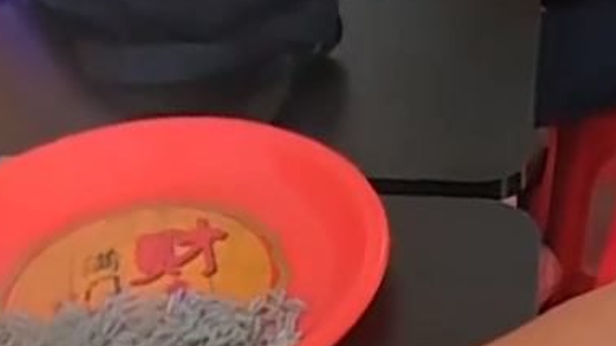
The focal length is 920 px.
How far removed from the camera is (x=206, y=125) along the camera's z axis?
51.6 centimetres

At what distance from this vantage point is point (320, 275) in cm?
43.2

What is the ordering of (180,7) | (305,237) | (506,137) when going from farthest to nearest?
1. (506,137)
2. (180,7)
3. (305,237)

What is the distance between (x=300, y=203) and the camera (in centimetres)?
46.8

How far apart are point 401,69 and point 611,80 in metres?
0.26

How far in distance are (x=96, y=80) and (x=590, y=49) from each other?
0.64 m

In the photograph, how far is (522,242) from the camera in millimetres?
496

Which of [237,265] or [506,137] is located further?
[506,137]

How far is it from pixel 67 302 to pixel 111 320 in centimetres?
3.2

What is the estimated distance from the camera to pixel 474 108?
3.910 ft

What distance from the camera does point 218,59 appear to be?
60.4 centimetres

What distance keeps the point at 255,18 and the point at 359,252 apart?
0.736 ft

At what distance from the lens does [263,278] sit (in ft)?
1.46

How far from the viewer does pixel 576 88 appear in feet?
3.70

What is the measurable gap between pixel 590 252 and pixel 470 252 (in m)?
1.01

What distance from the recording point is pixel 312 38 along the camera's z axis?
2.083ft

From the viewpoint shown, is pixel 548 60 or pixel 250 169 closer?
pixel 250 169

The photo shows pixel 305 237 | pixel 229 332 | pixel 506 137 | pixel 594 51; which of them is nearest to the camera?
pixel 229 332

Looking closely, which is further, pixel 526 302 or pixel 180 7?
pixel 180 7

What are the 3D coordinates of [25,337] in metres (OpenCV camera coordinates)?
(-0.127, 0.074, 0.418)

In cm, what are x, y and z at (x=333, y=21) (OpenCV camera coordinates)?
(1.7, -10.3, 63.3)

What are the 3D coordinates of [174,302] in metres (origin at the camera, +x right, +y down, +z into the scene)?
(-0.061, 0.059, 0.420)

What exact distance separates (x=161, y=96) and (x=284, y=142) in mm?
149
